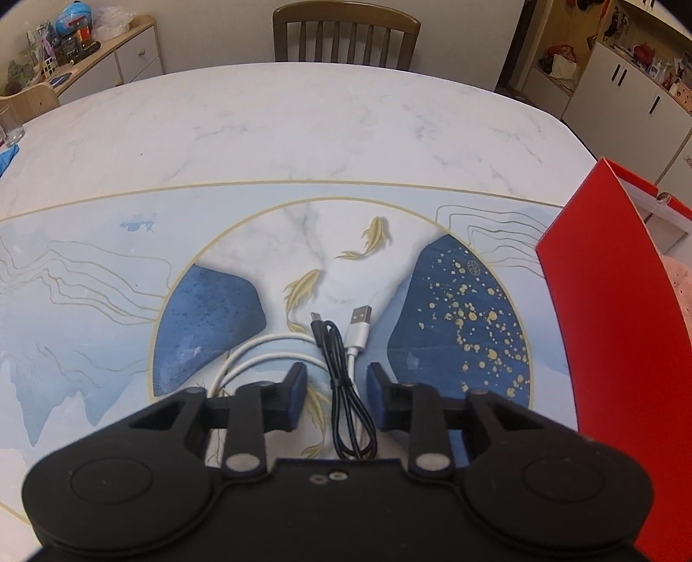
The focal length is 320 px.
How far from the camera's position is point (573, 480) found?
0.145 ft

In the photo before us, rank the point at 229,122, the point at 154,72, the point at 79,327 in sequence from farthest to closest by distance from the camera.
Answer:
the point at 154,72
the point at 229,122
the point at 79,327

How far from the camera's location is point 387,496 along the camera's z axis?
0.051m

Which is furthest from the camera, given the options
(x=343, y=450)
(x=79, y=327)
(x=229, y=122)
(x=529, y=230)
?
(x=229, y=122)

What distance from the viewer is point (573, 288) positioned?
0.624ft

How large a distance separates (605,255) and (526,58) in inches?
122.44

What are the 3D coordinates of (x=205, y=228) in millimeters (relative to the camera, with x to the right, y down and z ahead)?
(-102, -49, 226)

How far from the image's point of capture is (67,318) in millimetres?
177

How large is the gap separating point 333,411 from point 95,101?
597 mm

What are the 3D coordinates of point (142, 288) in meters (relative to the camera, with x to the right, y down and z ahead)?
(-0.138, -0.004, 0.196)

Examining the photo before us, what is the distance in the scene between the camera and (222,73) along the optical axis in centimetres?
37.7

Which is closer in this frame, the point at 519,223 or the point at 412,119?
the point at 519,223

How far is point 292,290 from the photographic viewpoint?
0.673ft

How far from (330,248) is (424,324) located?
0.082 m

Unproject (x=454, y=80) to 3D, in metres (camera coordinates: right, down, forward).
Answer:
(0.446, -0.827, 0.998)

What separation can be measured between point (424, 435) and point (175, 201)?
256 mm

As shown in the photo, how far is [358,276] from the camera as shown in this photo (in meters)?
0.214

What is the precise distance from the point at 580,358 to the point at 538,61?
3.127m

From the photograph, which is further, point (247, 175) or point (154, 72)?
point (154, 72)

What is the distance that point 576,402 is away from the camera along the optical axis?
0.173m

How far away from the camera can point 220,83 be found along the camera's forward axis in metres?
0.356

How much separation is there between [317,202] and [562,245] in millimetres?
197
